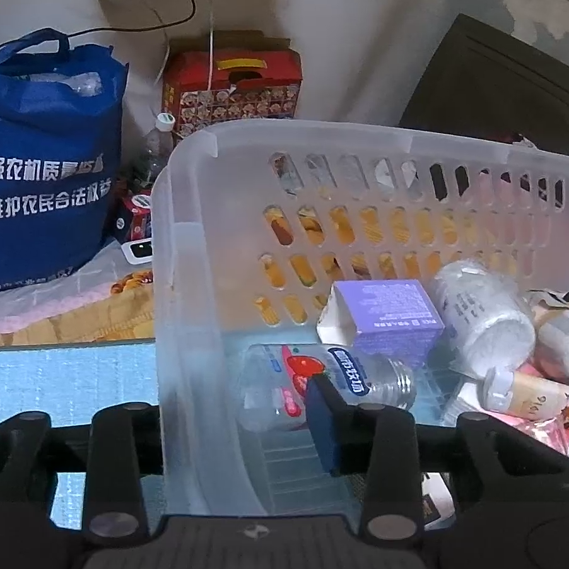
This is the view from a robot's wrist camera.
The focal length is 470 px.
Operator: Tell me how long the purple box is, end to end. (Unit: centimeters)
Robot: 6.2 cm.
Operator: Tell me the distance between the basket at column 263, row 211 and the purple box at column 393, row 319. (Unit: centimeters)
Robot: 8.4 cm.
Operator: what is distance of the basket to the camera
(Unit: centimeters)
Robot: 21.4 cm.
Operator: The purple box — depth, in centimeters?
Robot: 22.8 cm.
